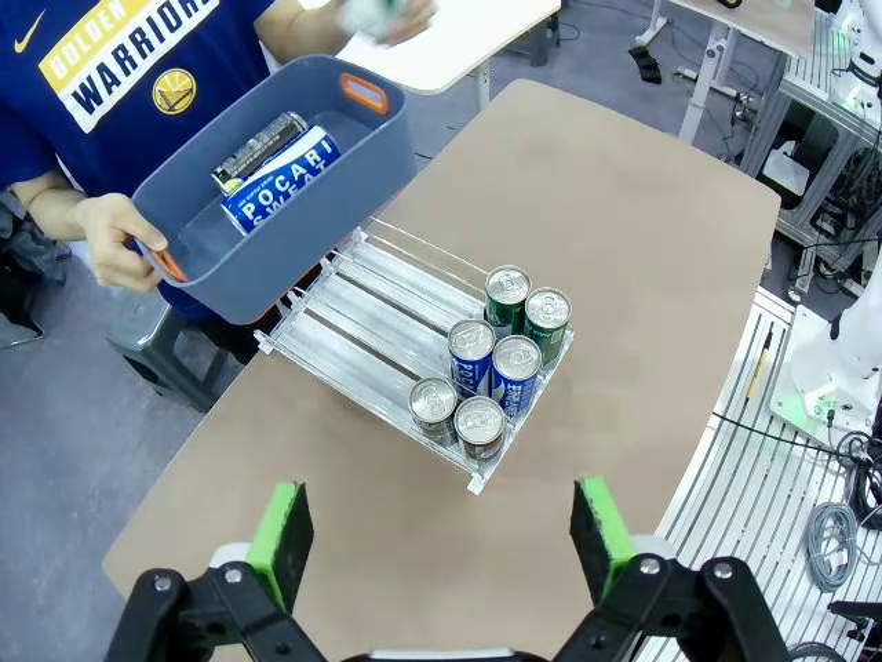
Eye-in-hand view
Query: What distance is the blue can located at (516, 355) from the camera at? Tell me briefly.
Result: The blue can located at (516, 355) sits about 515mm away.
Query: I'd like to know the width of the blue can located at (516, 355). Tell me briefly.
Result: Approximately 46mm.
